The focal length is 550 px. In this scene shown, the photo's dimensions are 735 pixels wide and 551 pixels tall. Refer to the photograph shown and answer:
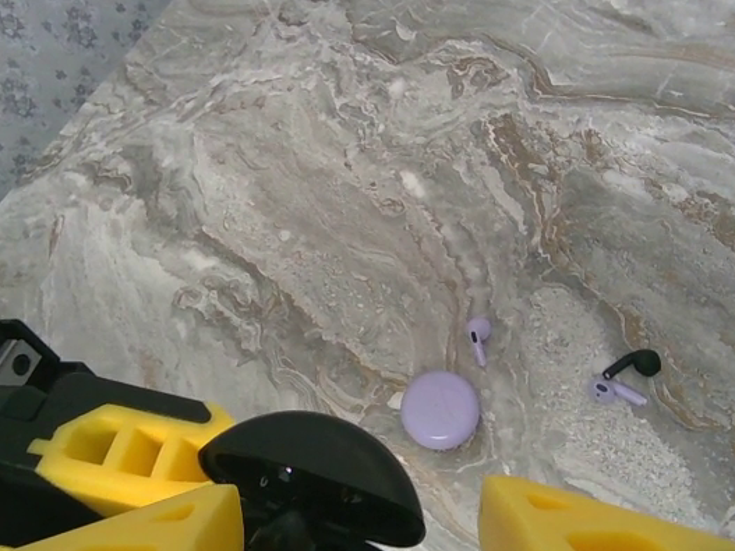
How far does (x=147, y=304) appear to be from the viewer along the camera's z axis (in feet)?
1.537

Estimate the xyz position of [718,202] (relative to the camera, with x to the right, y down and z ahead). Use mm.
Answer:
(233, -48, 366)

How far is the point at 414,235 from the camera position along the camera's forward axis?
42.3 cm

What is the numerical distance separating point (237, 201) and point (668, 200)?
1.127 ft

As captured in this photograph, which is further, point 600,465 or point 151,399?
point 600,465

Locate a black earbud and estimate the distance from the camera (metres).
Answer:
[633, 359], 0.330 metres

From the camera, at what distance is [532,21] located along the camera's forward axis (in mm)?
488

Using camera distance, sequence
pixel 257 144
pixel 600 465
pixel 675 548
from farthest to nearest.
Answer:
pixel 257 144, pixel 600 465, pixel 675 548

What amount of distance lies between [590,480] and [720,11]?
375mm

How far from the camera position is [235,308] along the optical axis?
44.0 centimetres

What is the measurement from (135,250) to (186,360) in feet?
0.448

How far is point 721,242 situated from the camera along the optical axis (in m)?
0.353

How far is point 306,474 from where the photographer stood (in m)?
0.102

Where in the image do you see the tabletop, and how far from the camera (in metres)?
(324, 173), 0.478 metres

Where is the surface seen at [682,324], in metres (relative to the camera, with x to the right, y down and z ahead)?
(0.194, 0.030, 0.337)

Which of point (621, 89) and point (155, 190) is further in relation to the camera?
point (155, 190)

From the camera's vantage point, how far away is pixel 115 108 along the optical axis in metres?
0.613

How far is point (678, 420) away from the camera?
31.3 cm

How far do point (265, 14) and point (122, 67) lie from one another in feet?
0.618
